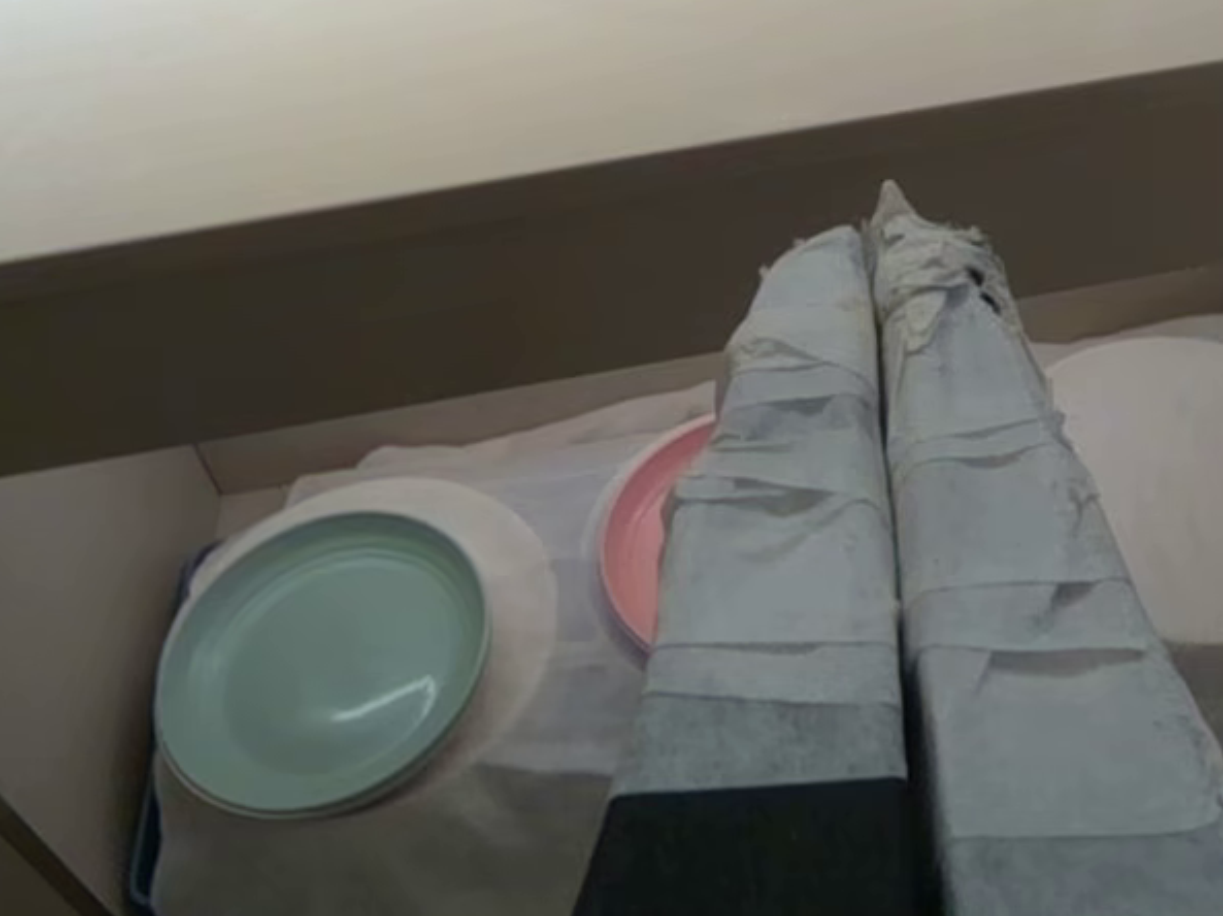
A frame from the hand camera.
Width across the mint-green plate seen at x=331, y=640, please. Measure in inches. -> That'd be about 7 in.
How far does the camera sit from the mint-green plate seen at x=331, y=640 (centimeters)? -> Somewhere near 77 cm.
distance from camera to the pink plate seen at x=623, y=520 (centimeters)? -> About 80 cm.
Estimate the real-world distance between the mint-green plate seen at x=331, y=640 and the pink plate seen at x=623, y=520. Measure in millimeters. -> Close to 182 mm.
